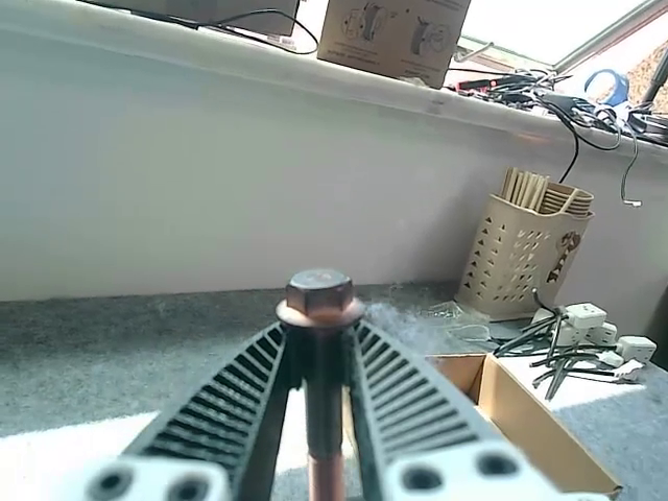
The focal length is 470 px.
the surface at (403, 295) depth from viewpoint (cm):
65.0
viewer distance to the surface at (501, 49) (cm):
134.7
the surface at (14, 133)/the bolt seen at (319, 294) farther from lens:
surface at (14, 133)
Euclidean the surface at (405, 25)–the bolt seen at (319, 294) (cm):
52.8
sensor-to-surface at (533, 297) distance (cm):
66.4
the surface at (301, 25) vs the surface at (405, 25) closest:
surface at (301, 25)
